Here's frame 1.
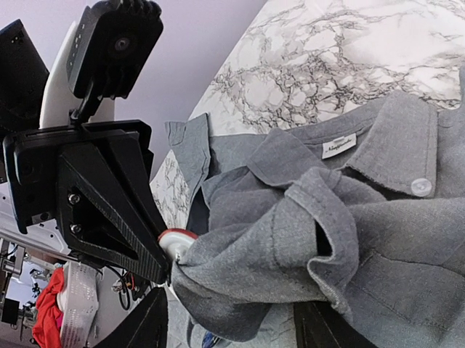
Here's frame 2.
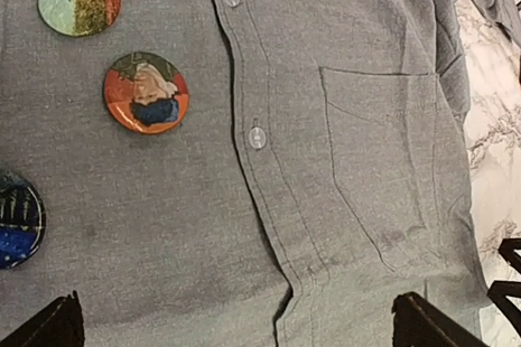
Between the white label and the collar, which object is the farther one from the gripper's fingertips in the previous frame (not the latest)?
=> white label
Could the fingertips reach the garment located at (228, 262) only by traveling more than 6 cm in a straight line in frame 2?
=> Yes.
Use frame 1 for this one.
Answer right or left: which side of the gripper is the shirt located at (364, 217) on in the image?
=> right
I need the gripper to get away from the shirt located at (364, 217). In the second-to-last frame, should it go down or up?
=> down
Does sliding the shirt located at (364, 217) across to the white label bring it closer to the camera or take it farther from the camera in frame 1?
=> farther
